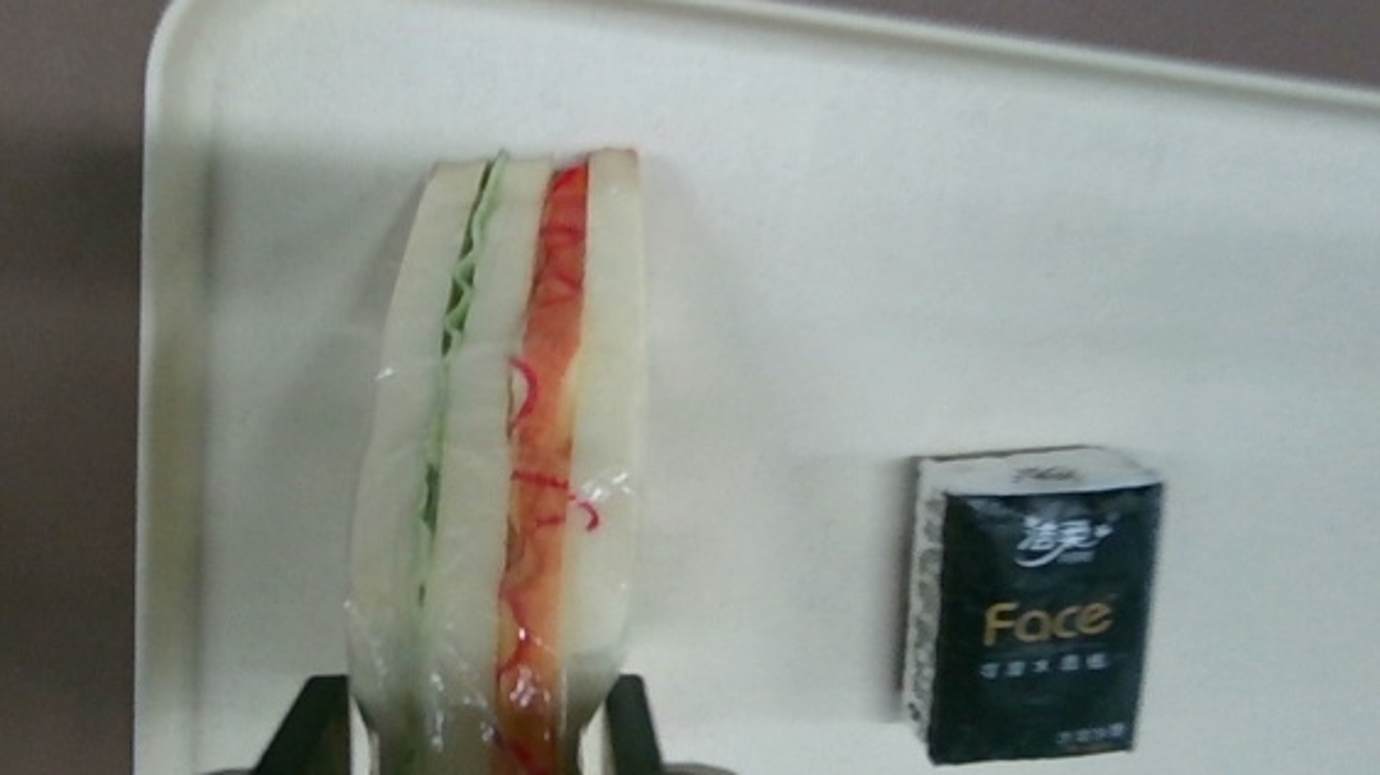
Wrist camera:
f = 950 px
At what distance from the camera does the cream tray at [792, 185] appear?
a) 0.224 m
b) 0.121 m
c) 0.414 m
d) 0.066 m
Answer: a
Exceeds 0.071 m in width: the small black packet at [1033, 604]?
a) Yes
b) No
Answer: b
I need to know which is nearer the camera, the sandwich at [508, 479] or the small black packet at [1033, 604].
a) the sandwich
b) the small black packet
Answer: a
